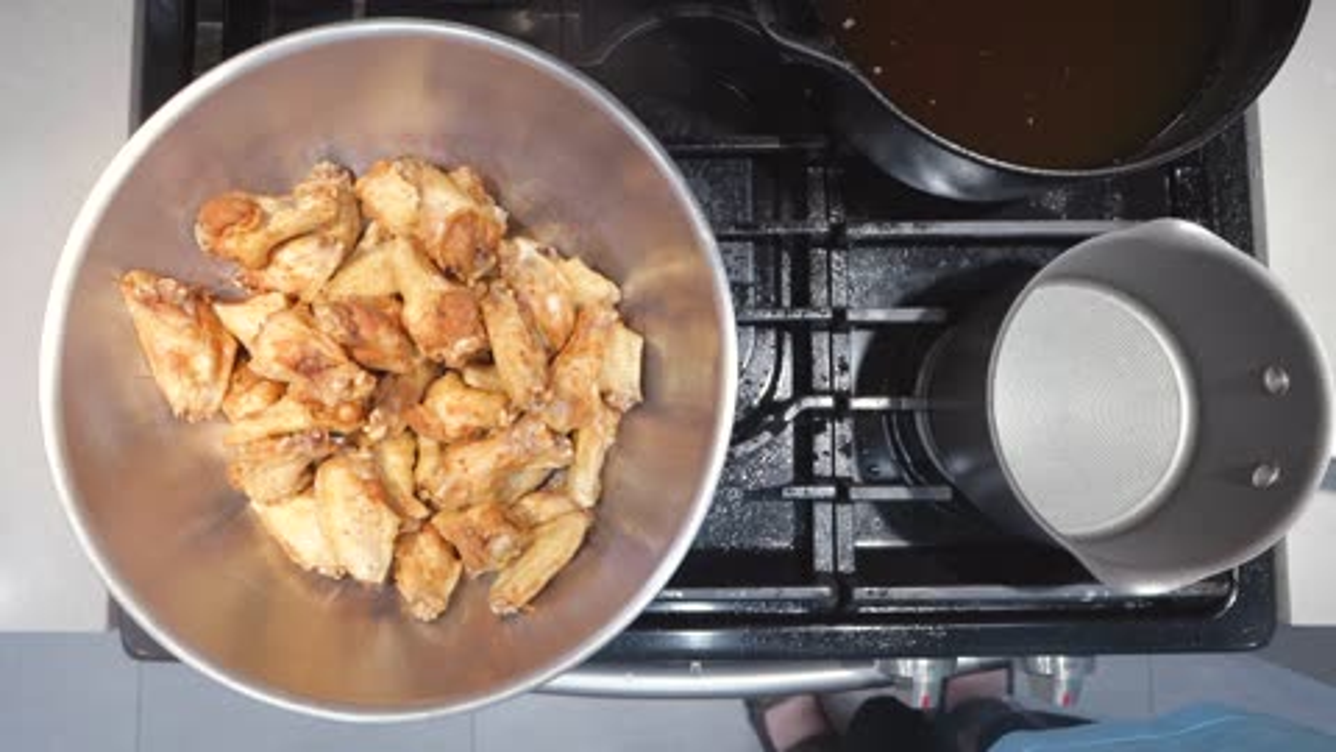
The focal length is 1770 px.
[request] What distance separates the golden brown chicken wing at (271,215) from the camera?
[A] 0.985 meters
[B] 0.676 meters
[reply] [A]
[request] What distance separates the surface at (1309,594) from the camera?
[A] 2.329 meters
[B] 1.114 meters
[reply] [B]
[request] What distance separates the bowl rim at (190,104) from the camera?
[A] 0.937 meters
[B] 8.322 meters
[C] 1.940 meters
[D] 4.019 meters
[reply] [A]
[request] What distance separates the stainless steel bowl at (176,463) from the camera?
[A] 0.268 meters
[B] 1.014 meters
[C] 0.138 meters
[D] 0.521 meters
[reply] [B]
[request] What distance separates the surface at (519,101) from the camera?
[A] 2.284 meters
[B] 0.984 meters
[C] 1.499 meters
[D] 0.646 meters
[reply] [B]
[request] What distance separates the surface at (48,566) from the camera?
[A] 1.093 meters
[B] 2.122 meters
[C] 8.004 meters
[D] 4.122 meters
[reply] [A]
